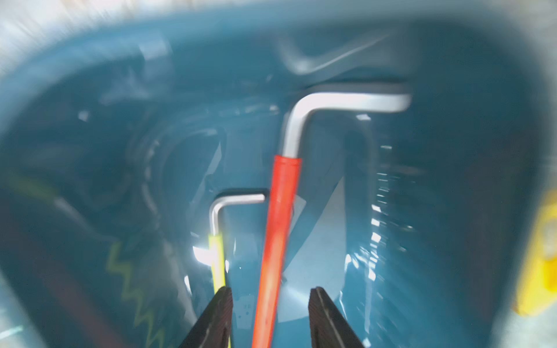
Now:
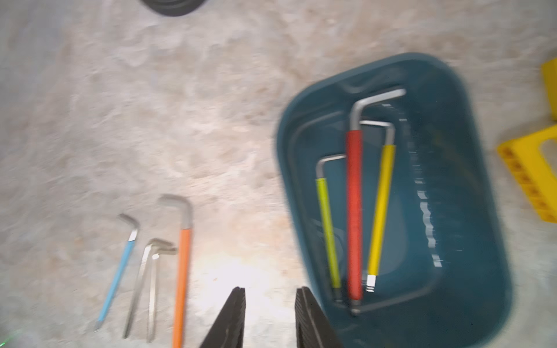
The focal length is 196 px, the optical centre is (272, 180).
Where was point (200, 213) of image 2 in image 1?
out of view
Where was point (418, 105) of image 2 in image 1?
[422, 137]
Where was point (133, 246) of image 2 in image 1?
out of view
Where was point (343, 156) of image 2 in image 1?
[261, 198]
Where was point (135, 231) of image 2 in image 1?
out of view
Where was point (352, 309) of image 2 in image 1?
out of view
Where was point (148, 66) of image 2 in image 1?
out of view
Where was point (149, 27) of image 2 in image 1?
out of view
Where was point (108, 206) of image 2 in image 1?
out of view
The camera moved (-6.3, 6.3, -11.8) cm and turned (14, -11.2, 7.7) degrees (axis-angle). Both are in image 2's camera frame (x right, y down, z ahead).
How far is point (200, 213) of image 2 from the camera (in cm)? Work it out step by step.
In image 1: out of view, so can't triangulate
Depth by eye ≈ 24.1 cm
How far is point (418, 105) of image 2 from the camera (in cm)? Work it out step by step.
In image 1: (422, 137)
Lens distortion: small
Corrected for the turn = (422, 137) rotated by (-14, 11.2, -7.7) degrees = (480, 157)
Shift in x = 480 − 418 = 62 px
Pixels from centre = 480 − 272 = 208 px
Depth = (focal length × move right − pixels from centre × move ahead) / shift = (196 × (-6.3) − 208 × (-11.8)) / 62 = (-1234.8 − (-2454.4)) / 62 = 1219.6 / 62 = 19.7 cm
